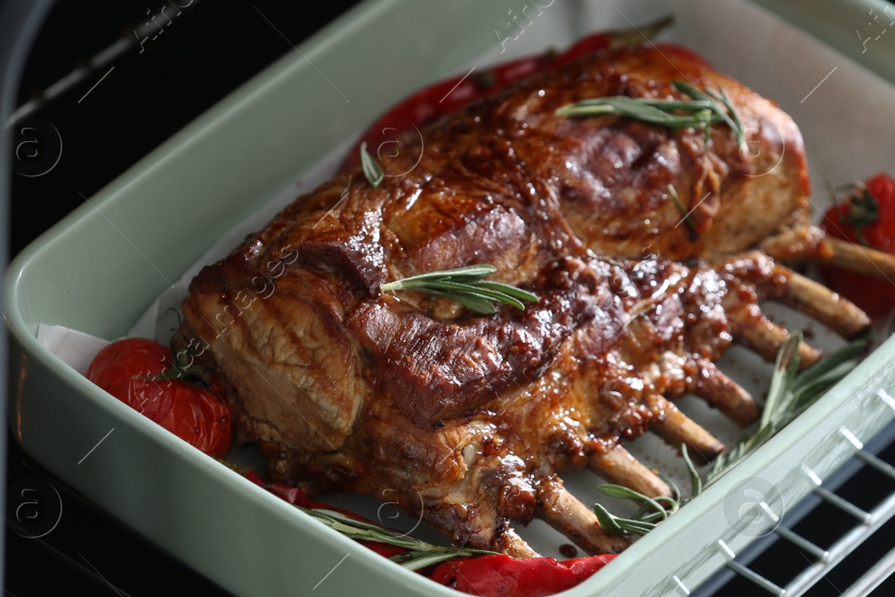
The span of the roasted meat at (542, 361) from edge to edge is 181mm.
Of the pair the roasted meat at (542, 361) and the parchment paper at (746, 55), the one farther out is the parchment paper.
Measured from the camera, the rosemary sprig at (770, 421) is 777mm away.
